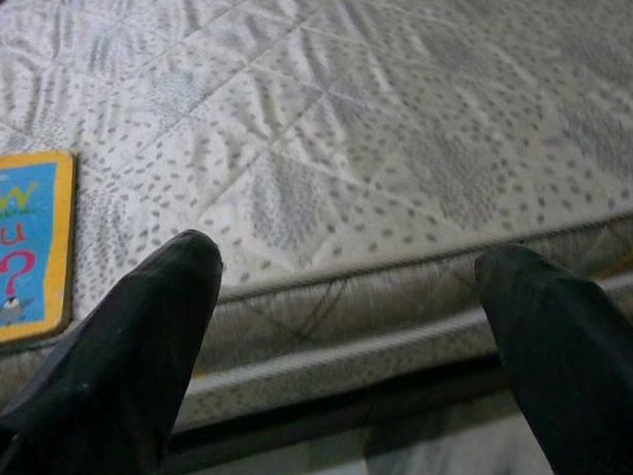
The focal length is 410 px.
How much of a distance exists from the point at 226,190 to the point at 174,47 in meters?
0.239

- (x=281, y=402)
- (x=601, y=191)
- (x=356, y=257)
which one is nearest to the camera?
(x=356, y=257)

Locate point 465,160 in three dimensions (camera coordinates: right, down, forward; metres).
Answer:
(0.133, -0.069, 0.372)

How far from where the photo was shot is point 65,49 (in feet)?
1.586

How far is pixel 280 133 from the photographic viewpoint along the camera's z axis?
0.394 meters

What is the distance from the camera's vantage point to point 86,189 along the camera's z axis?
14.18 inches

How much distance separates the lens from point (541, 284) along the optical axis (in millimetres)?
77

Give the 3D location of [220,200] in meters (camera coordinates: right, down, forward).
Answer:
(-0.081, -0.031, 0.348)

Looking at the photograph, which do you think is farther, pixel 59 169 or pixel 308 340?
pixel 59 169

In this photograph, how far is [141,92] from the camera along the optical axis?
43.4cm

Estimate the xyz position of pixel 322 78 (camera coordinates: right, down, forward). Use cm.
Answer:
(0.6, -17.1, 44.3)

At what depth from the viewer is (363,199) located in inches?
13.67

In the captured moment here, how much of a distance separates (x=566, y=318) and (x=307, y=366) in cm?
28.9

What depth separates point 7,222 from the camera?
1.072 ft

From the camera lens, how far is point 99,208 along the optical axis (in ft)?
1.139

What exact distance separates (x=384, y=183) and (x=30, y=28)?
493mm

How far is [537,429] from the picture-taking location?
79 millimetres

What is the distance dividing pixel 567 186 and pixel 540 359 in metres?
0.337

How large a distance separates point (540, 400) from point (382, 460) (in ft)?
2.045

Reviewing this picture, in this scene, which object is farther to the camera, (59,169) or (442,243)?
(59,169)

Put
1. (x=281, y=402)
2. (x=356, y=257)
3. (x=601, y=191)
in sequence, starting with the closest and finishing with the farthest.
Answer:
(x=356, y=257), (x=601, y=191), (x=281, y=402)

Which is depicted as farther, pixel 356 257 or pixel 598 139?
pixel 598 139

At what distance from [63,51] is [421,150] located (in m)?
0.428
